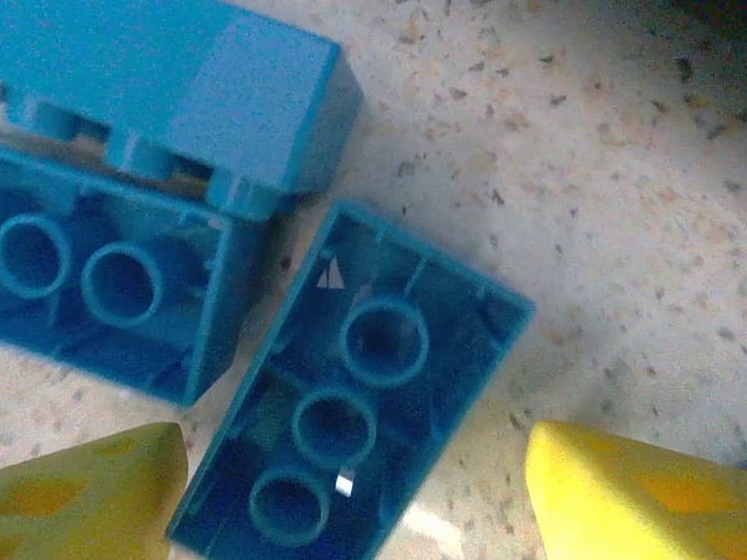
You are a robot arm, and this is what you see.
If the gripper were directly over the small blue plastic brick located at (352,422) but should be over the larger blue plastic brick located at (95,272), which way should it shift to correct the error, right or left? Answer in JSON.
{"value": "left"}
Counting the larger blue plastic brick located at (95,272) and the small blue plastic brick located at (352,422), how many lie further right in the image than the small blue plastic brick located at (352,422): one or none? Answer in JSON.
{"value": "none"}
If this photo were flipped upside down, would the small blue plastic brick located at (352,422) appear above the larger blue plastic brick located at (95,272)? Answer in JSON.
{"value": "yes"}
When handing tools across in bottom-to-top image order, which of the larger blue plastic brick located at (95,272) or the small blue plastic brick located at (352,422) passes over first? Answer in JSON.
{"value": "the small blue plastic brick"}
